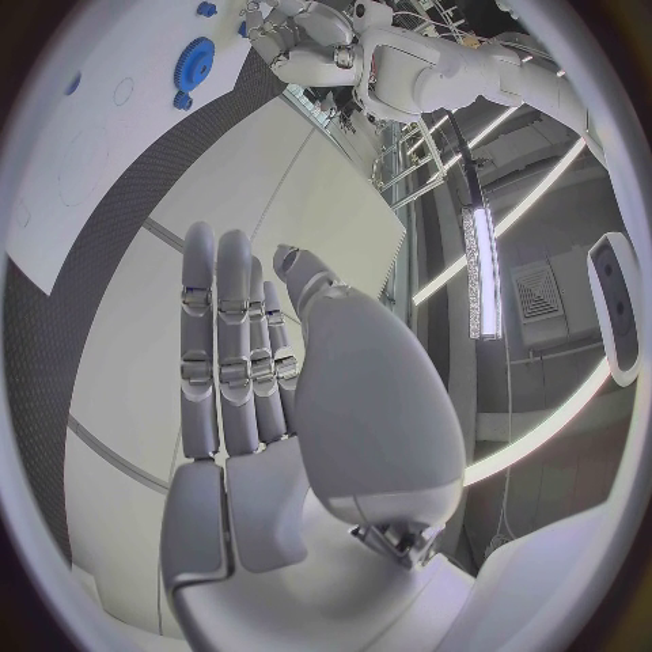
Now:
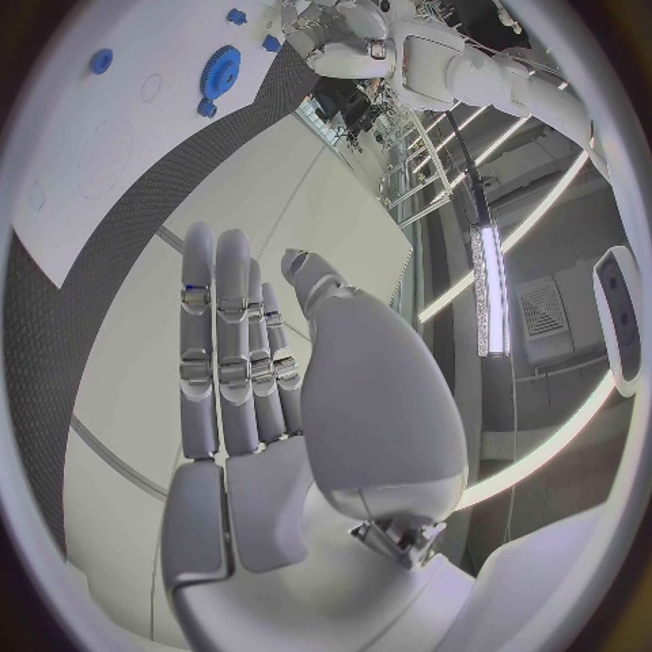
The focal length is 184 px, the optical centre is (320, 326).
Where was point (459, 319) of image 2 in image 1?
[454, 302]
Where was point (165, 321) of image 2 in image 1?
[157, 314]
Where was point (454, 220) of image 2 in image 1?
[449, 202]
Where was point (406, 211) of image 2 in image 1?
[400, 192]
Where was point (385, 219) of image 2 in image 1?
[377, 201]
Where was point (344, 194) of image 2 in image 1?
[335, 177]
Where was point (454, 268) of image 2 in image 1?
[448, 250]
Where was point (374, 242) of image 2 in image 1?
[366, 224]
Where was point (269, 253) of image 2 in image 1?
[259, 241]
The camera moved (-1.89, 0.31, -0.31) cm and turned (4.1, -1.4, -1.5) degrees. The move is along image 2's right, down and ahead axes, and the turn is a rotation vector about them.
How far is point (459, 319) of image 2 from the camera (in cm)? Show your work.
Same point in image 1: (454, 302)
Lens distortion: too large to triangulate
Depth by eye ~ 209.2 cm
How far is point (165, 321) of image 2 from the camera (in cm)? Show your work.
Same point in image 1: (157, 314)
Lens distortion: too large to triangulate
Depth by eye ~ 87.1 cm
